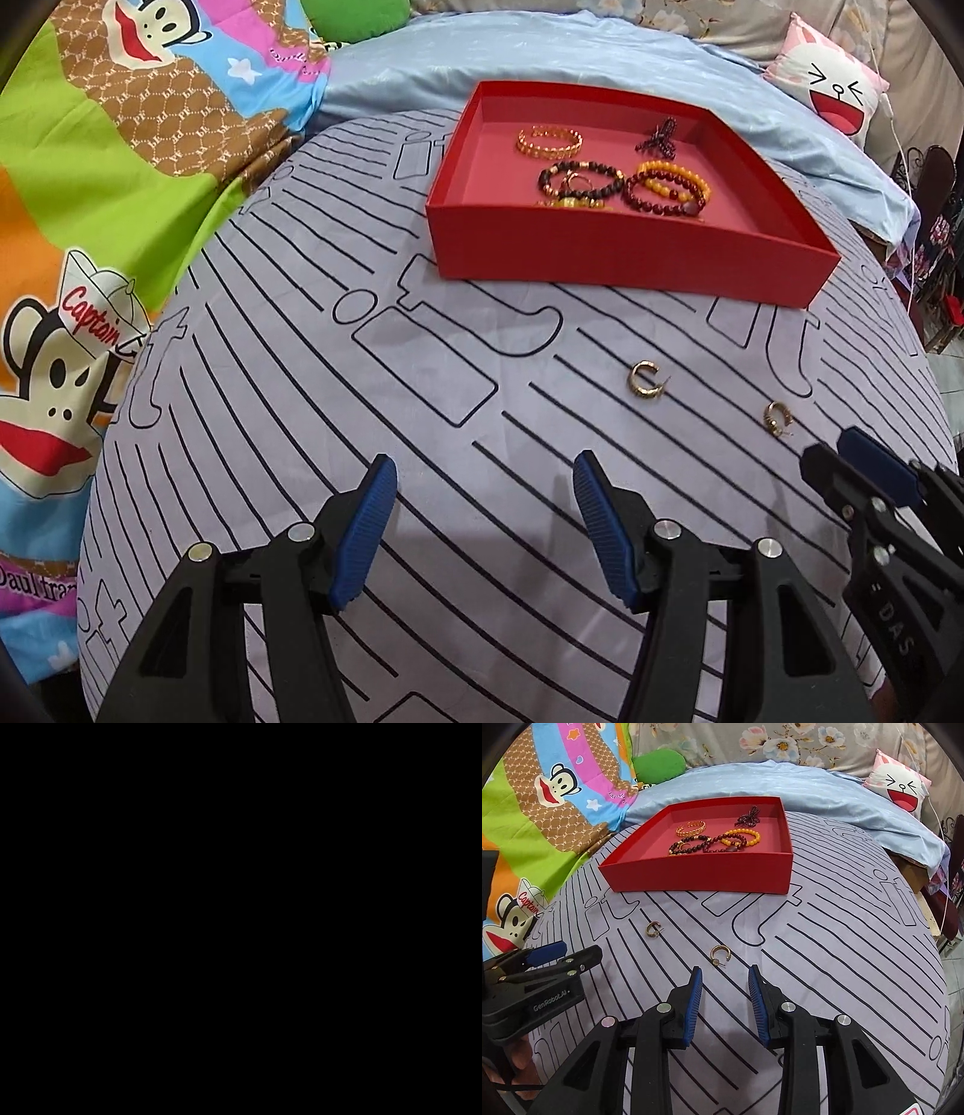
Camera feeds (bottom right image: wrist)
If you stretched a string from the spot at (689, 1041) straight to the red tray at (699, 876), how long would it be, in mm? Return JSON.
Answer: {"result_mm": 162}
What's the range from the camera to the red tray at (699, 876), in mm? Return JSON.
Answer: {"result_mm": 196}
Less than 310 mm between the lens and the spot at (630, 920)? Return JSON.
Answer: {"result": true}
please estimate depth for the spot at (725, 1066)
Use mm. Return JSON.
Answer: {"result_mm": 101}
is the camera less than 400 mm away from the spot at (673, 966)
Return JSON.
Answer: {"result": true}
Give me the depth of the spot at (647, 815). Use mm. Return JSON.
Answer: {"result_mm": 488}
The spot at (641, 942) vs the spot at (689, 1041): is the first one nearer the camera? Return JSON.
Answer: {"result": false}
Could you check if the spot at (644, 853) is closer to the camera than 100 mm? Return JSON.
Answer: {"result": false}
